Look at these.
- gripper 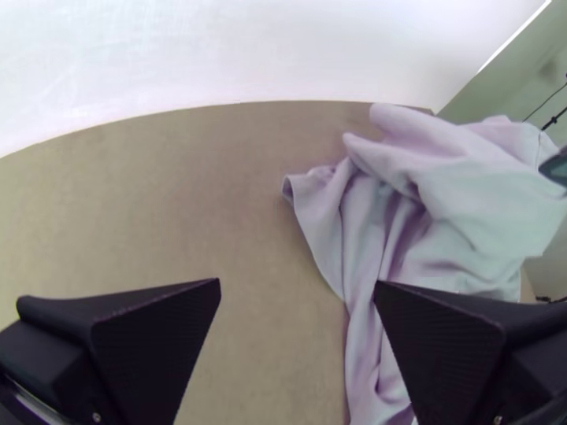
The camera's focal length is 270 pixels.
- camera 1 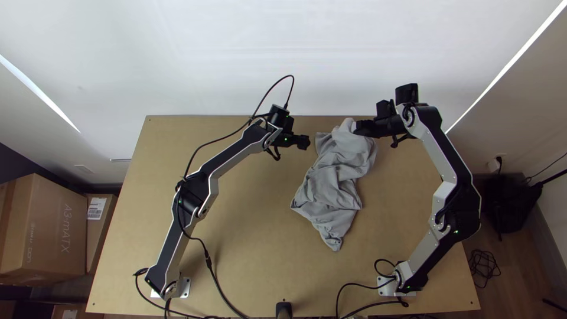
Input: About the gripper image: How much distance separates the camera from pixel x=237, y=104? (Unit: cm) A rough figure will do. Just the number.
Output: 26
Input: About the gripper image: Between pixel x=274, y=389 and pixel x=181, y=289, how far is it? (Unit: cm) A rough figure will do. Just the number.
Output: 12
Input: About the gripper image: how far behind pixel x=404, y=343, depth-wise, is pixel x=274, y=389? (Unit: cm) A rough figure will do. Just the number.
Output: 8
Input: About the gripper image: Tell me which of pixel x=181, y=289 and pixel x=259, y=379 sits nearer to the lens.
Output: pixel x=181, y=289
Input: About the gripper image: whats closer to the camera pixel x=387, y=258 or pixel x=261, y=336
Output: pixel x=261, y=336
